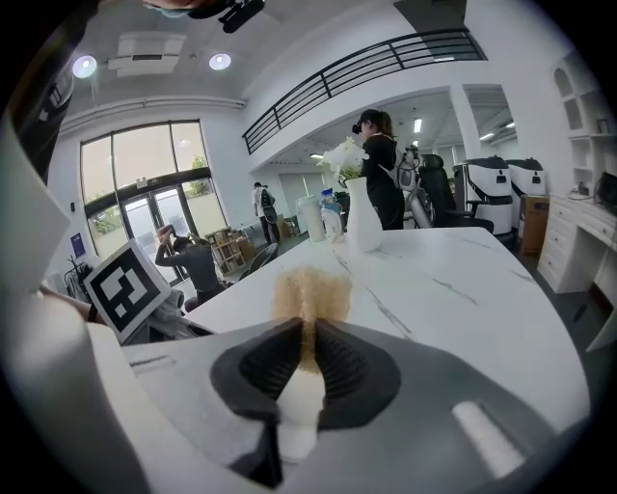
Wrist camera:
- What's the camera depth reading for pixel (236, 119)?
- 146 inches
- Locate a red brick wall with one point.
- Not found
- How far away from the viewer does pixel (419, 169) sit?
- 45 inches
